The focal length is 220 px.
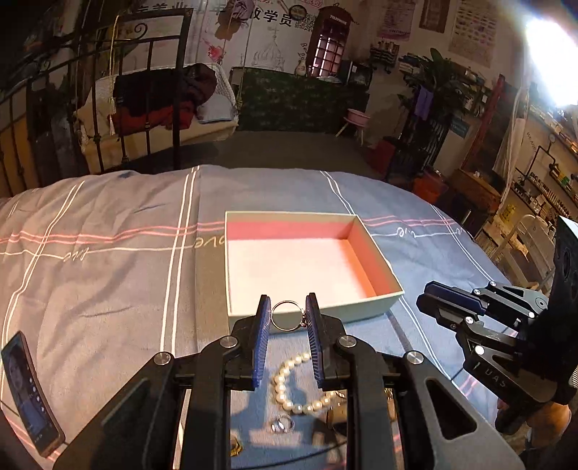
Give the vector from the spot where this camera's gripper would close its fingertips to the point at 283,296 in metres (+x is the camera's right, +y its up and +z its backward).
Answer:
(-0.006, -0.029, -0.132)

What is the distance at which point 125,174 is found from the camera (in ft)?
1.335

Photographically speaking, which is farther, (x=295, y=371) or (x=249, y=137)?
(x=249, y=137)

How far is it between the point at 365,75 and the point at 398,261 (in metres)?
3.390

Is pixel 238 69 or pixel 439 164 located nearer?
pixel 238 69

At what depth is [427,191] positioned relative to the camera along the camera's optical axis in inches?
71.36

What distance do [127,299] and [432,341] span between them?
1.327ft

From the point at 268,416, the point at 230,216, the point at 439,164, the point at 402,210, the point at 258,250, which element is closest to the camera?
the point at 268,416

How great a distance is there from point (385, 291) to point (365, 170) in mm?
1998

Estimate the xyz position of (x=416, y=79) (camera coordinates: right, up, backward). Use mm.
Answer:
(1551, 1993, -1804)

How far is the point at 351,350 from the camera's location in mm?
73

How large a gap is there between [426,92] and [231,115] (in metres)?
1.589

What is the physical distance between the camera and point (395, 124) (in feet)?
8.009

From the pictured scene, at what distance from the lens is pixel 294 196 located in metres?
0.431

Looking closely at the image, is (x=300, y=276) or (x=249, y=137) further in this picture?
(x=249, y=137)

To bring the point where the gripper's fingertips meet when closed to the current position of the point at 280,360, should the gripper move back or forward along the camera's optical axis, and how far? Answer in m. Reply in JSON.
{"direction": "forward", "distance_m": 0.072}

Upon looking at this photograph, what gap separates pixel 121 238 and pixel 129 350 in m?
0.189

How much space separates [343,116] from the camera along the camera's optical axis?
2649mm

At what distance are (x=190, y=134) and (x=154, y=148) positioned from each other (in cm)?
24.3

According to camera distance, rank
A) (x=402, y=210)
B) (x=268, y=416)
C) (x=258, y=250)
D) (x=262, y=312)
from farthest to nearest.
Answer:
(x=402, y=210), (x=258, y=250), (x=268, y=416), (x=262, y=312)

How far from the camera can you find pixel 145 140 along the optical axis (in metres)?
1.006

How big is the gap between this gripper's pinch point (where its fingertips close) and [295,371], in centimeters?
11.3

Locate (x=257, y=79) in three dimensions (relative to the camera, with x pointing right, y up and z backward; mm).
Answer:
(-331, 1727, -1853)

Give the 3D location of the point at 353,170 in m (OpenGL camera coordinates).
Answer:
(0.607, 0.679, -1.935)

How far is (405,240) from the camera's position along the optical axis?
39.5 cm

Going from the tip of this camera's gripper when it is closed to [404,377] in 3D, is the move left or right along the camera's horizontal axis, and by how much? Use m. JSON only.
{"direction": "right", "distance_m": 0.042}

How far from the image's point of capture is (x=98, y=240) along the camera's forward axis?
264mm
